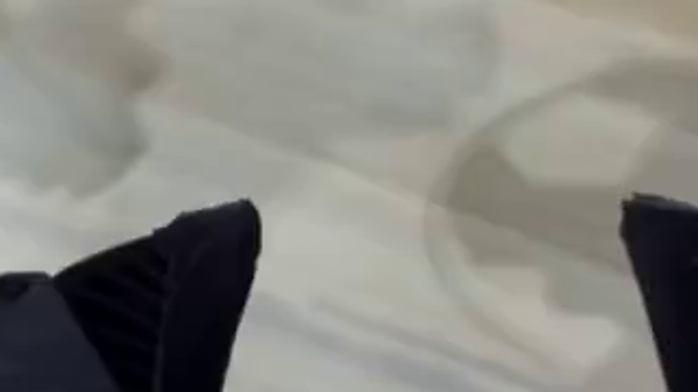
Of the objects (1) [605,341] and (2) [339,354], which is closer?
(1) [605,341]

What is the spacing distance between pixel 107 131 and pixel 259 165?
10.0cm

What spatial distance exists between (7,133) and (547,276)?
35.0cm

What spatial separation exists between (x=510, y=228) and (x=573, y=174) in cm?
4.9

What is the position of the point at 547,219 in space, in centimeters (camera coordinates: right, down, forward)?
(11.7, 1.4, 45.9)

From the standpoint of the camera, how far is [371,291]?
1.604 feet

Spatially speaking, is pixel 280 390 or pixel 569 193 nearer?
pixel 569 193

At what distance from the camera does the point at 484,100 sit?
45.9 centimetres

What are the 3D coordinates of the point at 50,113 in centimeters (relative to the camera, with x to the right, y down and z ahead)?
(-18.6, -5.2, 52.1)

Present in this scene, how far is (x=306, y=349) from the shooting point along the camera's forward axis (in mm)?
503

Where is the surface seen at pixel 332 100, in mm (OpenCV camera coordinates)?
(-9, -58, 479)

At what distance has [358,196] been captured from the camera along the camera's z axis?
0.48 m

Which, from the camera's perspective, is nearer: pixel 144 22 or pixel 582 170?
pixel 582 170

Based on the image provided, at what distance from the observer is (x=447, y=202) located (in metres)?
0.47

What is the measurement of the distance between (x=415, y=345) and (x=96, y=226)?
21.5 cm

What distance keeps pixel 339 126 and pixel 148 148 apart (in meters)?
0.12

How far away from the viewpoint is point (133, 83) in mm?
506

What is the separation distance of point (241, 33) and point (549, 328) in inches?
10.11

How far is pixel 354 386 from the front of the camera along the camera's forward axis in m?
0.50

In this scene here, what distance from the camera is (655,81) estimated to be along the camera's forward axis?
0.44 meters

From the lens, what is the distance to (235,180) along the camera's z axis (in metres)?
0.50
